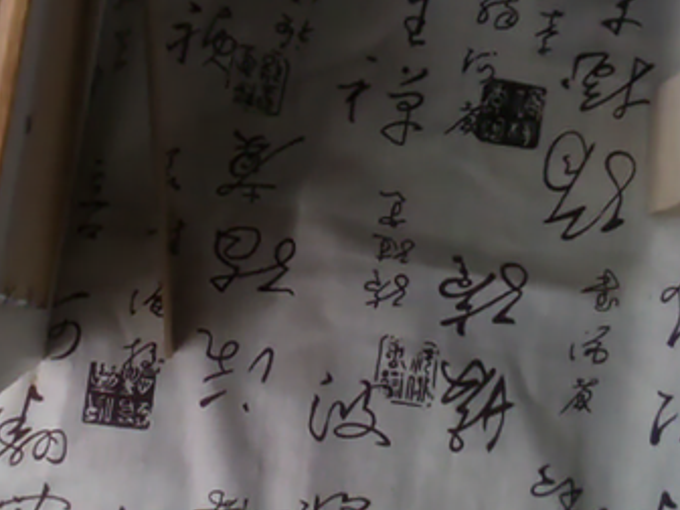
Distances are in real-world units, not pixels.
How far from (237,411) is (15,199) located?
0.24 m

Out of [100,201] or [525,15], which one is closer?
[100,201]

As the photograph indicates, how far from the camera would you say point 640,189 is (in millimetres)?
456

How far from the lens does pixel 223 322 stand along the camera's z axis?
42.4cm

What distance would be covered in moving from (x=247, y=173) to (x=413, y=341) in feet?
0.36

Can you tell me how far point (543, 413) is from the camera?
1.442ft

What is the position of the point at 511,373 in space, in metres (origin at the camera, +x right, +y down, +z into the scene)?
(0.079, 0.056, 0.440)

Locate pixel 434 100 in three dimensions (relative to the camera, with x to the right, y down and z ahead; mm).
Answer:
(45, -74, 449)

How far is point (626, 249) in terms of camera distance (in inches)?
17.80

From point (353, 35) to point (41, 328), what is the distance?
20.3 cm

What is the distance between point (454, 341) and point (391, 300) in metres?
0.04

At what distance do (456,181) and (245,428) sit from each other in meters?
0.15

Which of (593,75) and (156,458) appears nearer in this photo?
(156,458)

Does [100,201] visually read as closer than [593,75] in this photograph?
Yes

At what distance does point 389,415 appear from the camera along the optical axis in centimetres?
43.1

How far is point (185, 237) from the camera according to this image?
16.78 inches

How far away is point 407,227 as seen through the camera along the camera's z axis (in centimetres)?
44.0

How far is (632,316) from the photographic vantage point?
0.45 m

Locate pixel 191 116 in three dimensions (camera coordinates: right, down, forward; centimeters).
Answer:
(-7.1, -6.6, 43.4)

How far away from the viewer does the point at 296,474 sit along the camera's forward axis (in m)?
0.42

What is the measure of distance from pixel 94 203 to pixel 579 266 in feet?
0.76
